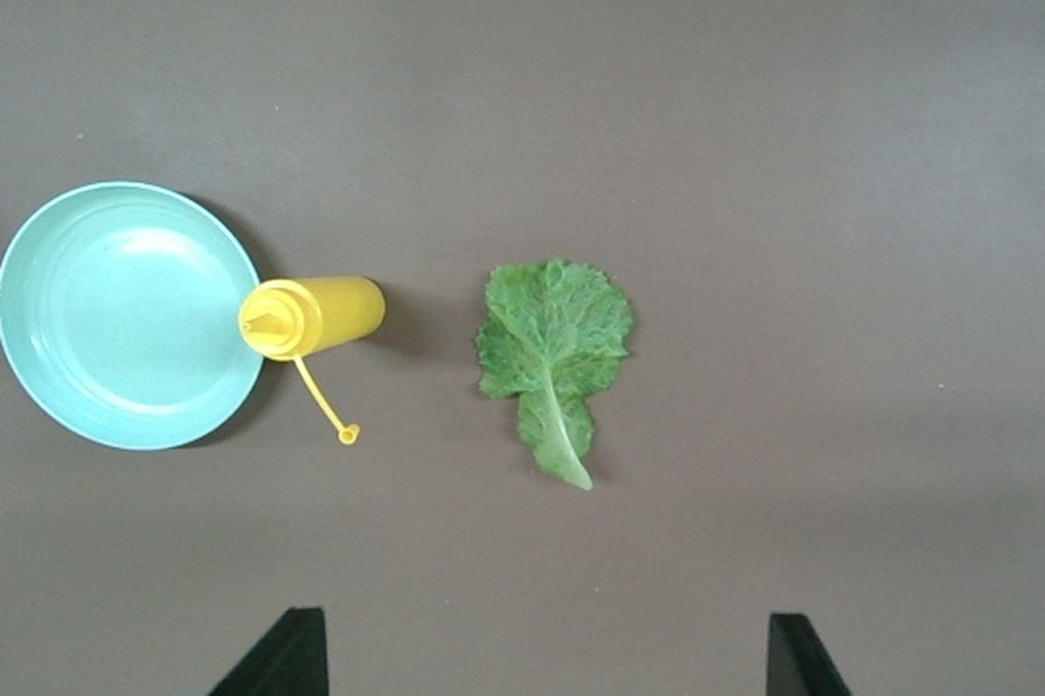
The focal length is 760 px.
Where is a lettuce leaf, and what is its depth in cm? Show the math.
Pixel: (557, 323)
Edges: (531, 448), (568, 263)
Size in the image = √((568 - 531)² + (448 - 263)²) = 189 px
True size ≈ 14.3 cm
Depth = focal length · true size / size in the image = 760 · 14.3 / 189 = 57.5 cm
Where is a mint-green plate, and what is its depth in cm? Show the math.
Pixel: (125, 280)
Edges: (129, 183), (129, 448)
Size in the image = 448 - 183 = 265 px
True size ≈ 19.8 cm
Depth = focal length · true size / size in the image = 760 · 19.8 / 265 = 56.8 cm
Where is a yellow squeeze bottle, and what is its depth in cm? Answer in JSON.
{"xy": [294, 319], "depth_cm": 42.5}
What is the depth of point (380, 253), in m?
0.569
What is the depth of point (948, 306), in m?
0.573
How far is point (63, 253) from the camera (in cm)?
55.9
